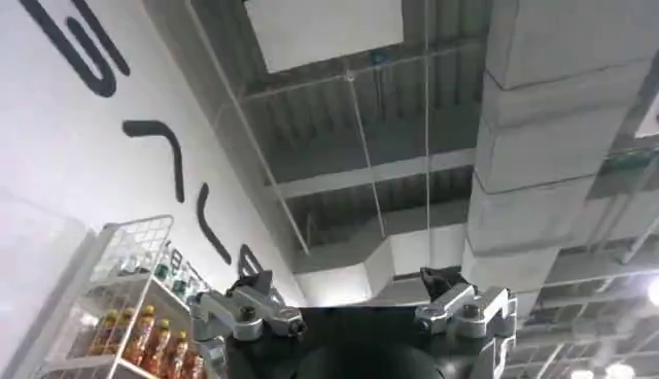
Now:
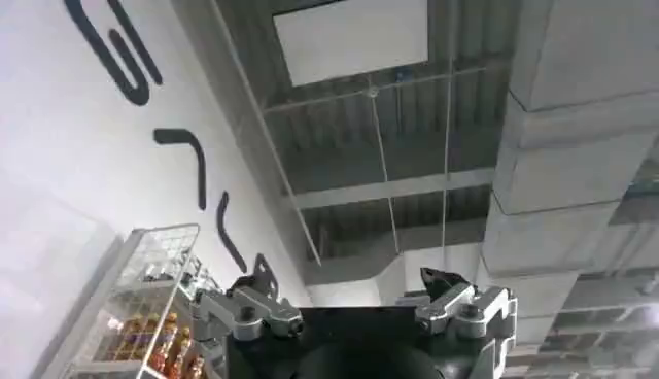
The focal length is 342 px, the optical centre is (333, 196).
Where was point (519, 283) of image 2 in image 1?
[504, 261]
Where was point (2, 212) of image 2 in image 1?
out of view
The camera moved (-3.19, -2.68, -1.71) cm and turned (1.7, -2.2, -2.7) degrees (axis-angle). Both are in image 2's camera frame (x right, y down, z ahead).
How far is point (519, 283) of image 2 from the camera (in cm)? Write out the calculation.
In image 1: (504, 261)
Lens distortion: small
Without the rotation = (504, 261) rotated by (-1.7, 2.2, 2.7) degrees = (518, 282)
Disparity in x = 518 - 519 = -1 px, too small to triangulate
Estimated depth ~ 343.4 cm
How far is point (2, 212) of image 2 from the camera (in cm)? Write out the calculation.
In image 1: out of view, so can't triangulate
Estimated depth ~ 88.9 cm
